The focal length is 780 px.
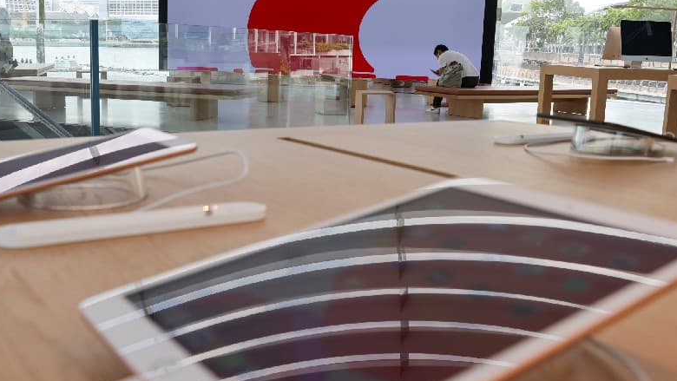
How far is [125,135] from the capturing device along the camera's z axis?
2.48 ft

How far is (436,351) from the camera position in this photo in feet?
0.88

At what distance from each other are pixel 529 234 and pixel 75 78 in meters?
3.18

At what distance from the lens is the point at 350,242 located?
0.41 metres

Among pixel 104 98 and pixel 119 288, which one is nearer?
pixel 119 288

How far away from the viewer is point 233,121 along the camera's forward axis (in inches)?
132

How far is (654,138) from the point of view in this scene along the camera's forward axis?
3.34 ft

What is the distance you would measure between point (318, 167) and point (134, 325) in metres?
0.59

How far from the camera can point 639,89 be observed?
30.7ft

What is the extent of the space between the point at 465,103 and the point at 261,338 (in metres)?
6.54

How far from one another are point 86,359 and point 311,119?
3.39m

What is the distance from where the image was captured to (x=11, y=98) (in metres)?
3.28

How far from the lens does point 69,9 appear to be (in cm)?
1173

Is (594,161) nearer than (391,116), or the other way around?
(594,161)

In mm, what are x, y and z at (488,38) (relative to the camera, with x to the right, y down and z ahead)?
(1571, -1595, 8330)

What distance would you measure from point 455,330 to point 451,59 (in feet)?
20.7

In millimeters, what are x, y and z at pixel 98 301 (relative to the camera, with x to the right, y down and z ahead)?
(-106, 49, 339)

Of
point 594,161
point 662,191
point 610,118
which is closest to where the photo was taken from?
point 662,191

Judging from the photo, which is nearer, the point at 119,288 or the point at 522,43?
the point at 119,288

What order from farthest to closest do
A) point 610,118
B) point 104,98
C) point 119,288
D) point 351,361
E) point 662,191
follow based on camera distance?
point 610,118 → point 104,98 → point 662,191 → point 119,288 → point 351,361

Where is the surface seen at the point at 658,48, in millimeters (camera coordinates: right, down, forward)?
(2132, -948, 5330)

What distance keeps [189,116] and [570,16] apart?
8.59 m

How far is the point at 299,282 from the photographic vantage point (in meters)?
0.35
